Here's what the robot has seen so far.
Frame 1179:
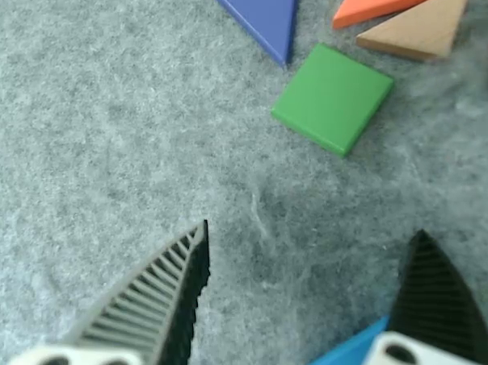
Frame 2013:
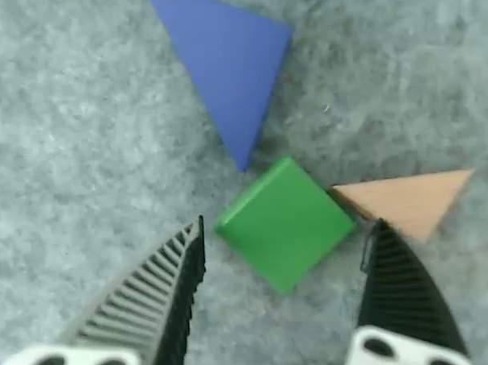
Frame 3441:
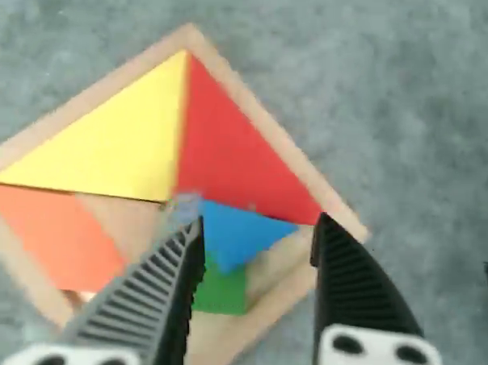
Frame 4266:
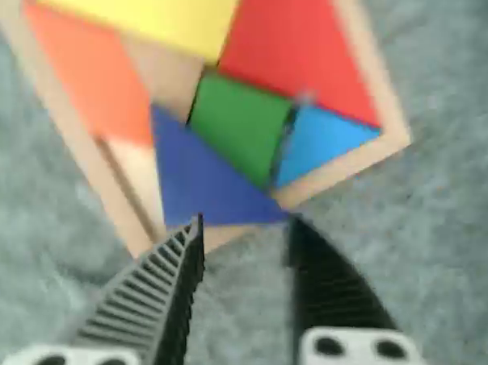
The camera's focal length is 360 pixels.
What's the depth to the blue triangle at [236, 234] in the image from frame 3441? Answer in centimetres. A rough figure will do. Around 14 cm.
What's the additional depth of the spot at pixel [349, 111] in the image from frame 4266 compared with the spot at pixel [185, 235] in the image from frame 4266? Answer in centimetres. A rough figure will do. Around 3 cm.
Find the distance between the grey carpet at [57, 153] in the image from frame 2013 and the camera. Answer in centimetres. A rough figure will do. Around 12 cm.
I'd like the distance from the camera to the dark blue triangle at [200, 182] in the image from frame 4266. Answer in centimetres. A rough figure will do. Around 13 cm.
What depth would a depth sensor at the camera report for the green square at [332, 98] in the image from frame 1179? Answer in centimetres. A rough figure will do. Around 14 cm.
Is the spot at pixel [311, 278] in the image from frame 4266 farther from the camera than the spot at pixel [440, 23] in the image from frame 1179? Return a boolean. False
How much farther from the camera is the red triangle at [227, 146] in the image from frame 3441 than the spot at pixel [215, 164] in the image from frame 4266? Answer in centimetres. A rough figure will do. 3 cm.
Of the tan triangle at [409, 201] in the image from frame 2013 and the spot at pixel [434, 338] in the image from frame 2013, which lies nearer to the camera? The spot at pixel [434, 338] in the image from frame 2013.
